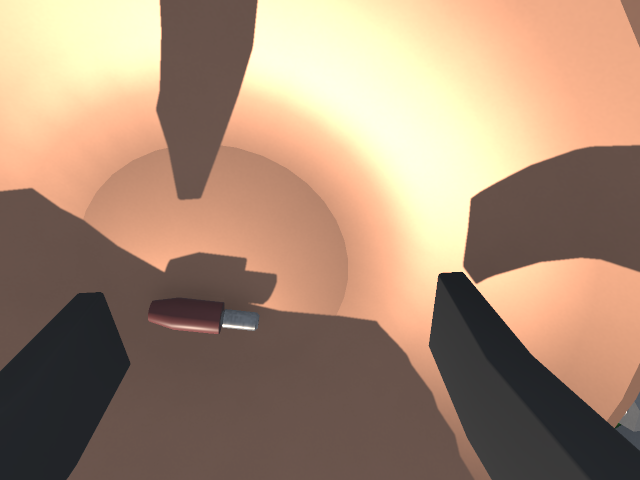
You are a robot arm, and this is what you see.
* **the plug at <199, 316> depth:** 106 mm
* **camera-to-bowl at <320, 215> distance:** 103 mm
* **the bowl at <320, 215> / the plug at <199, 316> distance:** 45 mm
